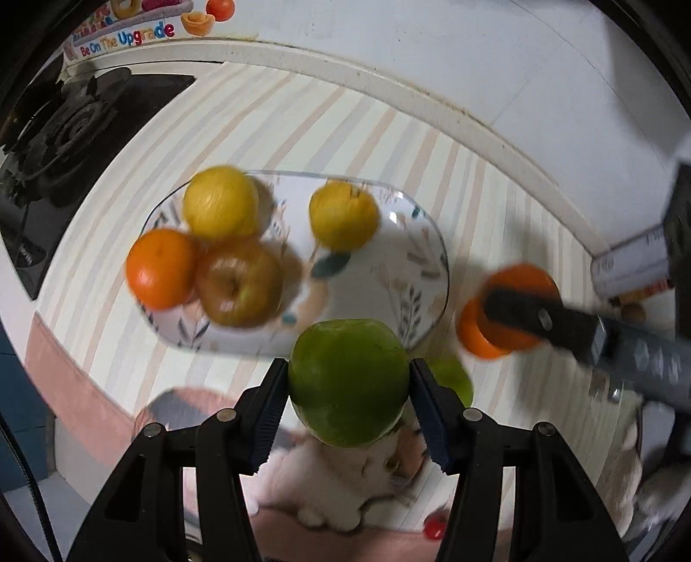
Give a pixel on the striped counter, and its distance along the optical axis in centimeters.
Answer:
(432,143), 30.1 centimeters

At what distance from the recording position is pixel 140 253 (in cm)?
14.4

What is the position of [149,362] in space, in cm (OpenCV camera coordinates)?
(-17.8, 6.1, 18.3)

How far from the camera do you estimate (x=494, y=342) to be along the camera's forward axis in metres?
0.131

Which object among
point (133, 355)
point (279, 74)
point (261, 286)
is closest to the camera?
point (261, 286)

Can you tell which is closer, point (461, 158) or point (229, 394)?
point (229, 394)

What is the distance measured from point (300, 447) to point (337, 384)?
0.143 metres

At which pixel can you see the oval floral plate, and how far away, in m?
[426, 277], 0.232 m

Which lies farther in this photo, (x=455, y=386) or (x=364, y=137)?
(x=364, y=137)

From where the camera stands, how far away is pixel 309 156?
25.9 cm

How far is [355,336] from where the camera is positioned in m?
0.103

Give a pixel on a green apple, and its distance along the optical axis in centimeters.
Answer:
(349,383), 9.5 centimeters

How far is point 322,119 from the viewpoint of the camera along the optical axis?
0.904ft

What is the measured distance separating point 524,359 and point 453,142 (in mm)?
305

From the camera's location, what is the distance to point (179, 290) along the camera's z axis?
0.162 meters

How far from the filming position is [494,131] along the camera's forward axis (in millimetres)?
278

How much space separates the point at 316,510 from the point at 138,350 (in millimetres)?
218

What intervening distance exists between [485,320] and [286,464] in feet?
0.628

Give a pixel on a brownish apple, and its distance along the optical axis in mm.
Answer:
(240, 288), 154 mm

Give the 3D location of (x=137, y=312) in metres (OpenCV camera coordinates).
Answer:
(-0.195, 0.017, 0.190)

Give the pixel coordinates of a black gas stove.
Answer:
(65, 130)

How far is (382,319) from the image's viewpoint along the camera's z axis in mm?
224
